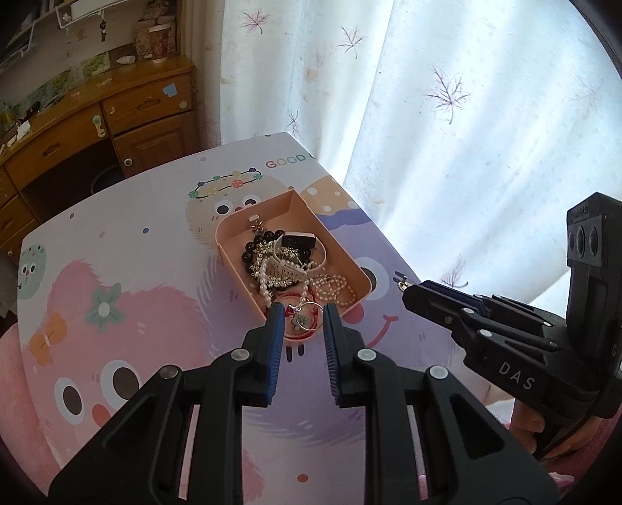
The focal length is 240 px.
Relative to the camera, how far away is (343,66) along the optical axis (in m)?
0.320

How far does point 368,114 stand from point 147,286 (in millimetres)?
377

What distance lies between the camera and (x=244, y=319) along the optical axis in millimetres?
272

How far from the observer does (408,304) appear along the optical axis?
5.82 inches

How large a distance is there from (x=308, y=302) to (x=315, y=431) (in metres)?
0.164

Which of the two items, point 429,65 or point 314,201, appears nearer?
point 429,65

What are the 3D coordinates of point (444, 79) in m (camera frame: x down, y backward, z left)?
(-0.189, -0.192, -0.161)

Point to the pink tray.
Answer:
[249, 282]

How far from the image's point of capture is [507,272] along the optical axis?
21.1cm

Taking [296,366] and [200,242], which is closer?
[296,366]

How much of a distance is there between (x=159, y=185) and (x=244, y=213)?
199mm

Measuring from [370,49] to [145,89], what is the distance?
0.725 metres

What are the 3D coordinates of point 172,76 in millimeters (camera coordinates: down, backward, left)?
(-574, -575, 454)

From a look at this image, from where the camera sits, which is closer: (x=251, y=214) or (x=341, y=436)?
(x=341, y=436)

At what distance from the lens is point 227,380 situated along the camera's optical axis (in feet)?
0.206

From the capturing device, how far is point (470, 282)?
0.262 meters

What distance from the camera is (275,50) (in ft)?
1.324

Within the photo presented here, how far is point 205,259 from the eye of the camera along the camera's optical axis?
0.305 m
